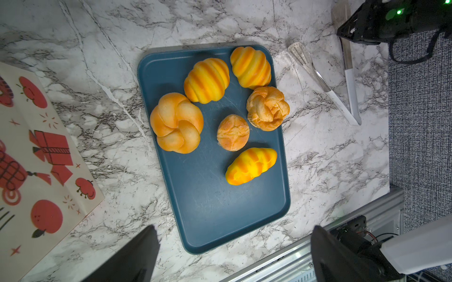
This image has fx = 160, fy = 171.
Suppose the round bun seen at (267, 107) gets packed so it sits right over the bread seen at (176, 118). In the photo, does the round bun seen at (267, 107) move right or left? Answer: left
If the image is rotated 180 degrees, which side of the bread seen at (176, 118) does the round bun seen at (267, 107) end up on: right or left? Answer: left
